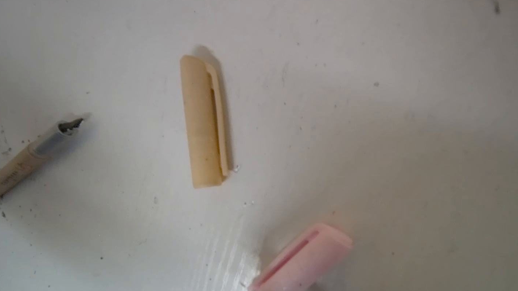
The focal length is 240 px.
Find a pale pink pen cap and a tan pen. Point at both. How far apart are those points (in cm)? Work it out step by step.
Pale pink pen cap: at (322, 246), depth ≈ 10.4 cm
Tan pen: at (47, 144), depth ≈ 14.6 cm
Gap in the image plane ≈ 16.4 cm
Depth gap = 14.6 - 10.4 = 4.2 cm
Total distance = sqrt(gap in the image plane^2 + depth gap^2) = sqrt(16.4^2 + 4.2^2) = 16.9 cm
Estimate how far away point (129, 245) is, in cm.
14.1
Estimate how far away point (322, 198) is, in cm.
10.7
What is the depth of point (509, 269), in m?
0.088
